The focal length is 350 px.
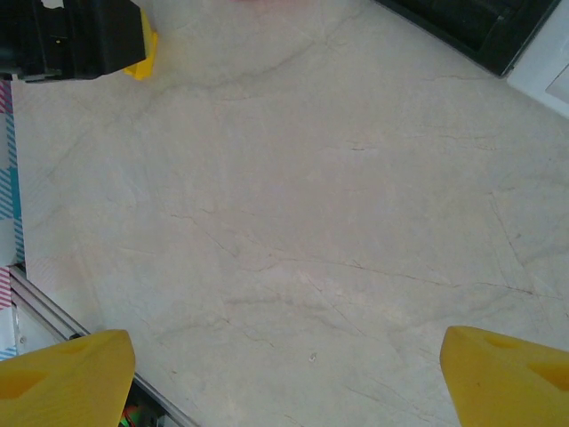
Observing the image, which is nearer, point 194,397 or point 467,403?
point 467,403

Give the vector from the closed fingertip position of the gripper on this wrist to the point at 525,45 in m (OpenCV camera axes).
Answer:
(0.094, -0.101, 0.041)

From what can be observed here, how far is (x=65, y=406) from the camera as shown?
6.6 centimetres

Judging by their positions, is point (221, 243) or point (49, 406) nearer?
point (49, 406)

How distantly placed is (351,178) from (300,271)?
3.31 inches

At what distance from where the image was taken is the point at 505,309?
0.20 meters

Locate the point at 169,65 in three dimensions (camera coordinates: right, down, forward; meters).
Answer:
(-0.097, -0.131, 0.305)

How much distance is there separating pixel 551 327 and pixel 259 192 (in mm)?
202

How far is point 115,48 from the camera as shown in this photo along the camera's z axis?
24.0 cm

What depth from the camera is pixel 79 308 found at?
489mm

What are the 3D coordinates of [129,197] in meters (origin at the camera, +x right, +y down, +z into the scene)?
(-0.162, -0.019, 0.373)

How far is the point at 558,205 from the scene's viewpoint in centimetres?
17.5

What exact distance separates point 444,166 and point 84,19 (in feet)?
0.81

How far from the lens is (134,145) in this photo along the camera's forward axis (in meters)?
0.35

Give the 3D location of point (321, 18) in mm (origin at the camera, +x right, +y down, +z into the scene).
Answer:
(26, -126, 223)

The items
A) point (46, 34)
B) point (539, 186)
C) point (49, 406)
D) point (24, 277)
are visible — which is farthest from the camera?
point (24, 277)

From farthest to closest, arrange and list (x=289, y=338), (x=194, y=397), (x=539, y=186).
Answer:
(x=194, y=397)
(x=289, y=338)
(x=539, y=186)

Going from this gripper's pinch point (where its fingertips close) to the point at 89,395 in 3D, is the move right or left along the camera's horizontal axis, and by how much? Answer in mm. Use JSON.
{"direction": "left", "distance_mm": 42}

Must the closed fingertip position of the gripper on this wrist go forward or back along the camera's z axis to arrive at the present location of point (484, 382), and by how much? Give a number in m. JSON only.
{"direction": "back", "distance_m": 0.018}

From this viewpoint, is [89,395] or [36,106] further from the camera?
[36,106]

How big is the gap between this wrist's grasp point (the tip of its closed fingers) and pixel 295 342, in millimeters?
205

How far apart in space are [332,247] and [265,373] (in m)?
0.14

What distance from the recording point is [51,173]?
1.513 feet

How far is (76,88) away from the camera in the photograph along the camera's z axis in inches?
15.36

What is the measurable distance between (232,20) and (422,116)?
159 mm

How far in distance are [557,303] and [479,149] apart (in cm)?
9.1

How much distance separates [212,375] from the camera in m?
0.35
